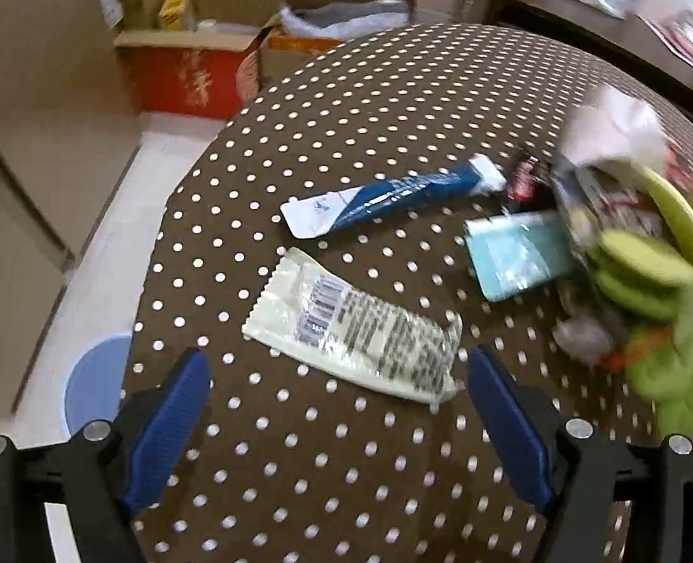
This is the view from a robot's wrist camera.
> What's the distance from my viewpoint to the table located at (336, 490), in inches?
4.7 inches.
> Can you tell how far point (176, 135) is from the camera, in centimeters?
Approximately 109.7 centimeters.
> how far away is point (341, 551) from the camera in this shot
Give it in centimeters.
10.9 centimeters or so.
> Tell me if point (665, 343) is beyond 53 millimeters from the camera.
yes
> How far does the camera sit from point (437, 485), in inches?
Approximately 4.8 inches.
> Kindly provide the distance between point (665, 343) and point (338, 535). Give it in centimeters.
Straight line: 13.2 centimeters.
